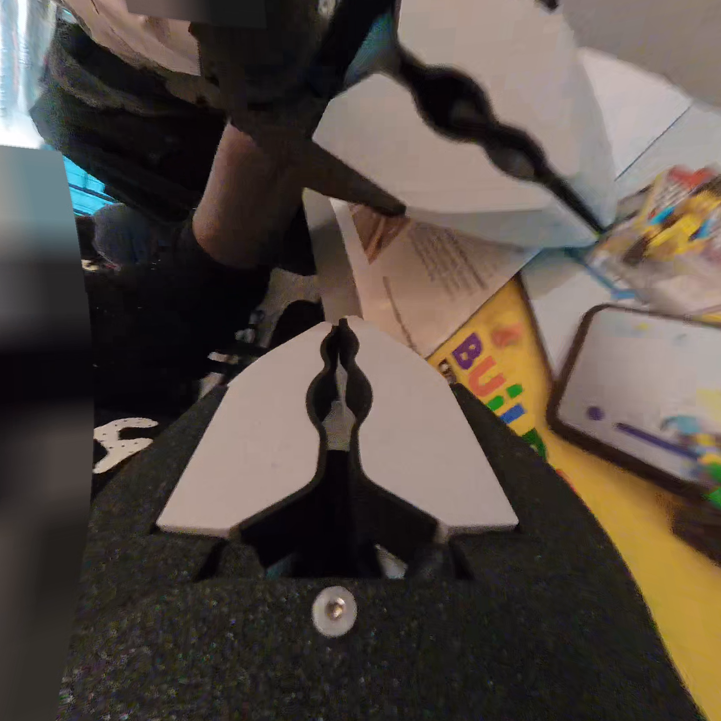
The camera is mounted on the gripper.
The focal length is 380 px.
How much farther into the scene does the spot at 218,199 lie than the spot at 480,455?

15.7 centimetres.

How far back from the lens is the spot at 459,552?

6.2 centimetres.

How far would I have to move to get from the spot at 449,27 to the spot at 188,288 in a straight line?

25.4 centimetres.

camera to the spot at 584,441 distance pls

11.0 centimetres.

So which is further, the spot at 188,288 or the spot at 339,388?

The spot at 188,288.

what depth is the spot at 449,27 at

10.2 centimetres.

